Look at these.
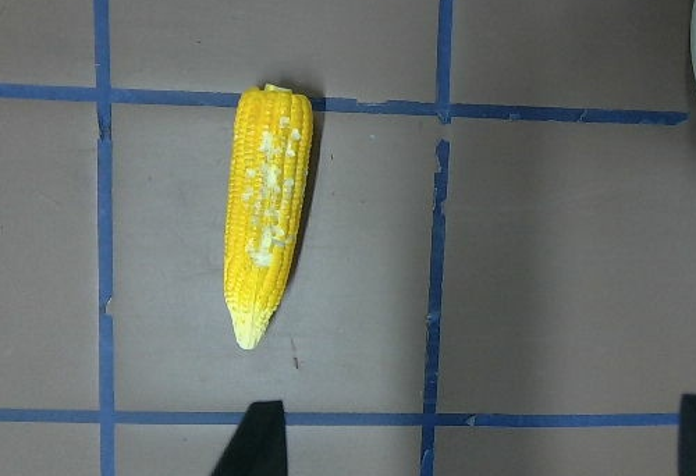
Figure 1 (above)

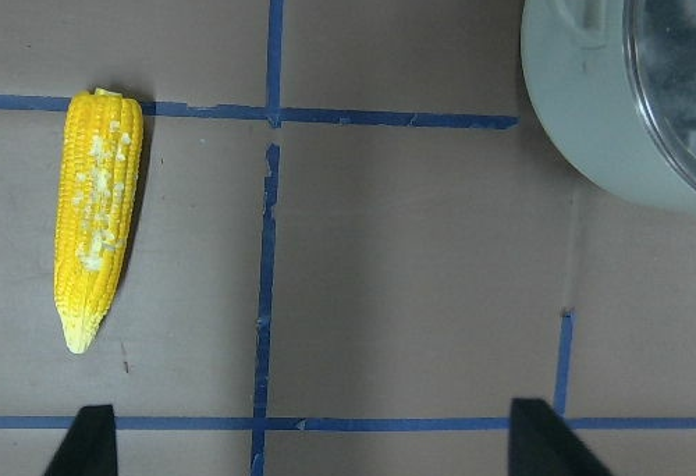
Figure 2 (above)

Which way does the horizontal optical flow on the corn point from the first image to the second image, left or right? Left
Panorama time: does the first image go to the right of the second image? No
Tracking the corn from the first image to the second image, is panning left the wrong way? No
